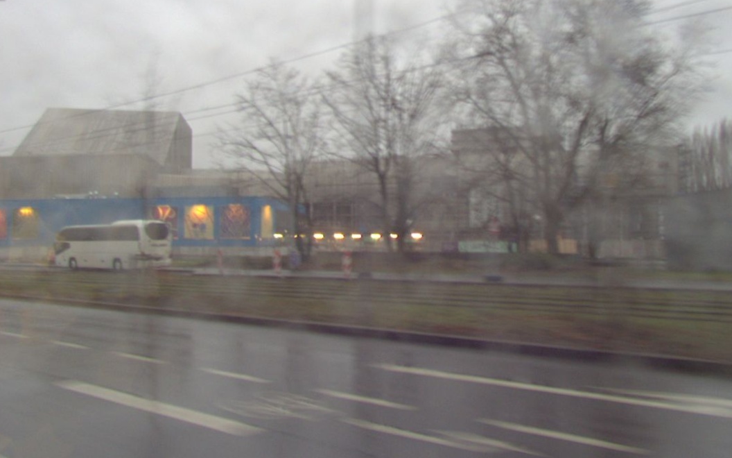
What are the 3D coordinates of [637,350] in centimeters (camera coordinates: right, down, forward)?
(324, 140, 820)

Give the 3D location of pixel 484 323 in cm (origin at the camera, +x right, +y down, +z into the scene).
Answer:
(200, 154, 1162)

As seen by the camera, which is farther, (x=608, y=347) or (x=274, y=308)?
(x=274, y=308)

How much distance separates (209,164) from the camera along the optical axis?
50242 millimetres

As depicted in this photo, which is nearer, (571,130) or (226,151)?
(571,130)

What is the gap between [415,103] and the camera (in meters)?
48.5

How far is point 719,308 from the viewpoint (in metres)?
14.0

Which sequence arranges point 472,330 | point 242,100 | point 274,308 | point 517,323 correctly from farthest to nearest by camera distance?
1. point 242,100
2. point 274,308
3. point 517,323
4. point 472,330

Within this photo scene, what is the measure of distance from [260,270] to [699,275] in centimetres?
2764

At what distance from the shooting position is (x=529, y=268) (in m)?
42.4

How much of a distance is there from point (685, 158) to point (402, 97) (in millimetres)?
23871

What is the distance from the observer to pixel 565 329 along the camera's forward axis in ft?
33.2

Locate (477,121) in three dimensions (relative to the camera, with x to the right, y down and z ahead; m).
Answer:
(8.50, -7.99, 52.73)

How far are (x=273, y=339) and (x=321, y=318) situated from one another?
147cm

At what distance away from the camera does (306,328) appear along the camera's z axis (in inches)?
444

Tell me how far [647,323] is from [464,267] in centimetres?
3227

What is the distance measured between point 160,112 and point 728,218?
3263cm

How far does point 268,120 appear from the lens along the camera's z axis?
47623 millimetres

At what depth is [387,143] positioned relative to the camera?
42449 millimetres

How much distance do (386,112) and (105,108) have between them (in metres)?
33.8

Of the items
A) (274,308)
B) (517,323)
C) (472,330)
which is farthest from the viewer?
(274,308)

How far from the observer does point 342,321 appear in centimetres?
1176

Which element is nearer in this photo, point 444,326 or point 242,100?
point 444,326
